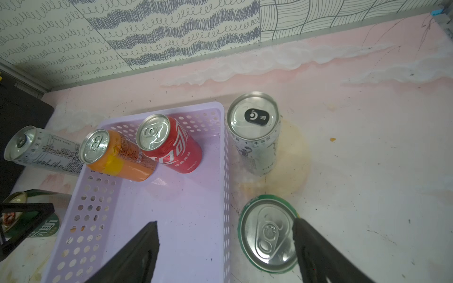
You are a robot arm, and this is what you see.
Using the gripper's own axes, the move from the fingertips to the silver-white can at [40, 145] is 285 mm to the left, 31 mm down and 148 mm forward.
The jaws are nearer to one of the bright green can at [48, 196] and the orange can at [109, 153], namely the orange can.
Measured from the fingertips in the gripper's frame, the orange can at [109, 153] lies 175 mm to the left, 38 mm down and 139 mm forward.
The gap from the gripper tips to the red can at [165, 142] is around 152 mm.
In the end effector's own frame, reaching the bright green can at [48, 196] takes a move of 293 mm to the left, 108 mm down and 129 mm forward.
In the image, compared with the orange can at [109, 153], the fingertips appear lower.
